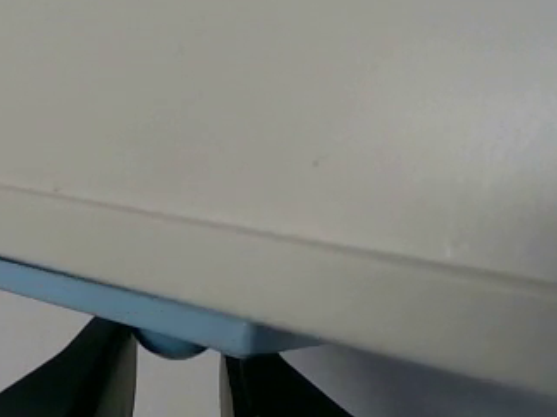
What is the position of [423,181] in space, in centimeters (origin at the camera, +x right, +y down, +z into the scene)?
(1.4, -0.3, 6.7)

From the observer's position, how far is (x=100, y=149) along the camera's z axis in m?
0.09

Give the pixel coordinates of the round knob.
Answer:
(171,343)

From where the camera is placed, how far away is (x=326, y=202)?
7.1 centimetres

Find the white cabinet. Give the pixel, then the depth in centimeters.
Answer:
[347,40], 7.2 centimeters

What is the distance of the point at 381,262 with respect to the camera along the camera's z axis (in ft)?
0.22

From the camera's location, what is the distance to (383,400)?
0.23 meters

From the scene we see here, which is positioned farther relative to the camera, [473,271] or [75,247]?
[75,247]

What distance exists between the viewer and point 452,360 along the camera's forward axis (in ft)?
0.21

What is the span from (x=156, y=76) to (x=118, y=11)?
1.1 centimetres

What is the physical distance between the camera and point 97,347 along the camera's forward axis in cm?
10.8

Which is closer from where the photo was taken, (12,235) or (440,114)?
(440,114)

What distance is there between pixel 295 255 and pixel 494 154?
0.072 ft

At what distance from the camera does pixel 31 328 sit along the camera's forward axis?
300 mm

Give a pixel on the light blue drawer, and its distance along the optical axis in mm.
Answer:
(62, 285), 88 mm

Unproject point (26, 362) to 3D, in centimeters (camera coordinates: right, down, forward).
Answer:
(-11.6, 7.1, 29.9)

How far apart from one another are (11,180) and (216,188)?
34 mm

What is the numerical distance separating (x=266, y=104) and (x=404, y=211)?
0.02 m

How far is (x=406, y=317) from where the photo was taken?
0.07 m
